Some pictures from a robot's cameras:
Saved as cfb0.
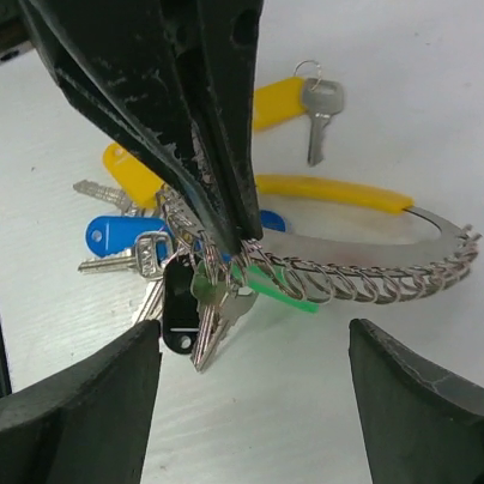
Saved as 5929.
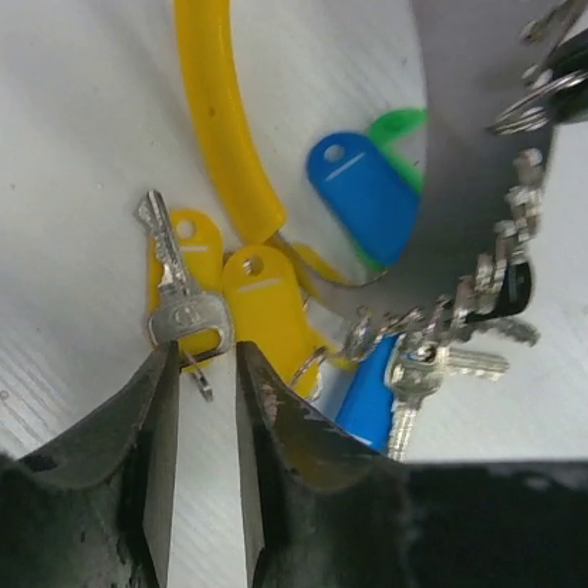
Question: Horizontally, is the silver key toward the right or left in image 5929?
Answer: left

